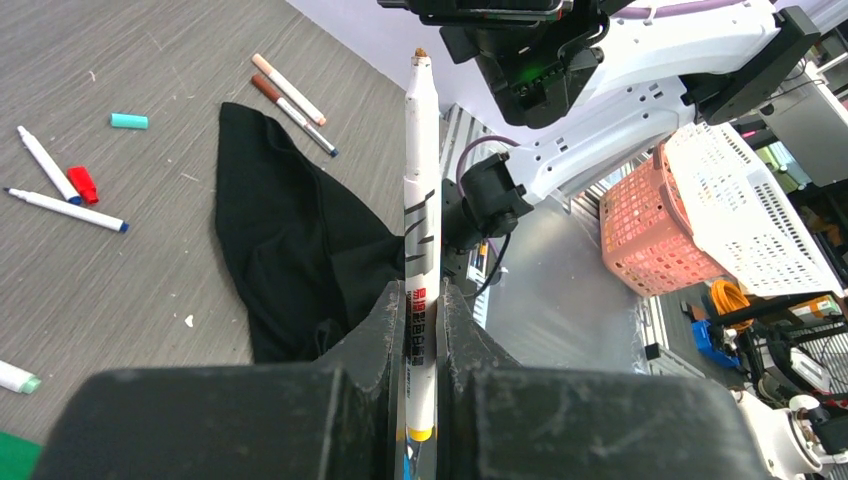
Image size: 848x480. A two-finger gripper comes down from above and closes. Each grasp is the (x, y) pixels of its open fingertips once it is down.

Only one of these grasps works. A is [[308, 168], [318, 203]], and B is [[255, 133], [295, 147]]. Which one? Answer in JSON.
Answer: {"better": "B", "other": "finger_hits_object"}

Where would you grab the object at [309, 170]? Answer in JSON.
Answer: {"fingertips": [[290, 192], [331, 172]]}

